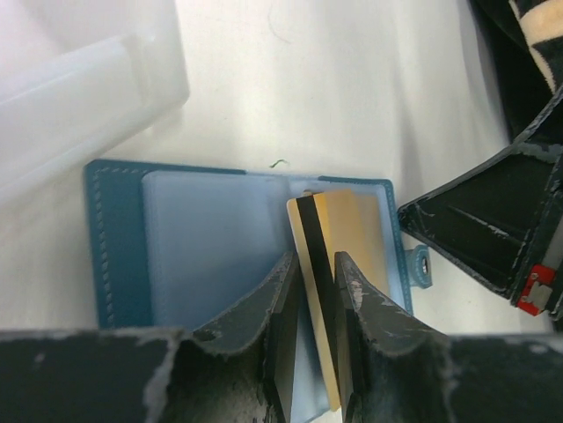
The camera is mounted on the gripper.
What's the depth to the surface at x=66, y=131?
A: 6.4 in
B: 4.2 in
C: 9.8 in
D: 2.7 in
B
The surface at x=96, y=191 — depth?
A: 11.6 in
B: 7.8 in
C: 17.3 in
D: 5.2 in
D
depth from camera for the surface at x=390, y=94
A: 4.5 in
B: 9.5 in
B
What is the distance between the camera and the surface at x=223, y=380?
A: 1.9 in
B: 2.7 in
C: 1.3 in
A
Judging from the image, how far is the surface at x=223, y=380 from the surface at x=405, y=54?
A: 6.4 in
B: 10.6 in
B
